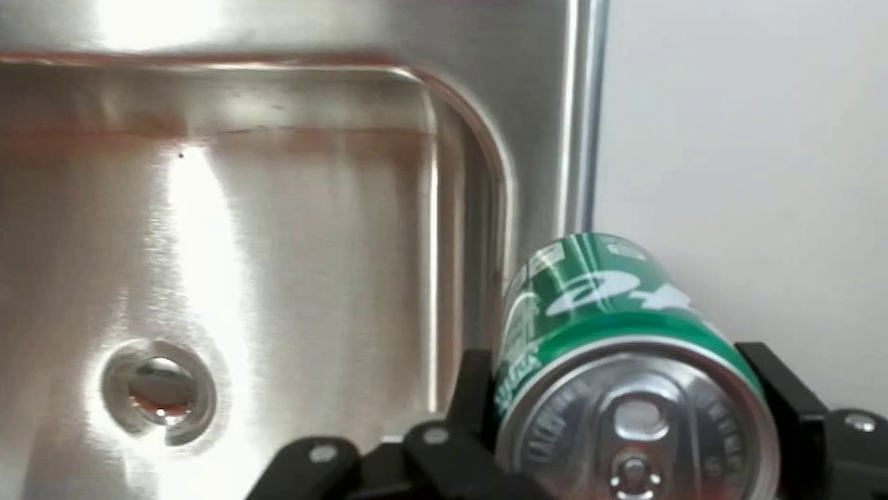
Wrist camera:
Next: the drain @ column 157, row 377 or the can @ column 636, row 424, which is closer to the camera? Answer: can
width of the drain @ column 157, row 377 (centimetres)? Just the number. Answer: 6.4
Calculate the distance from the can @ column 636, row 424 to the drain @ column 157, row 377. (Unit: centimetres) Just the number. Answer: 33.5
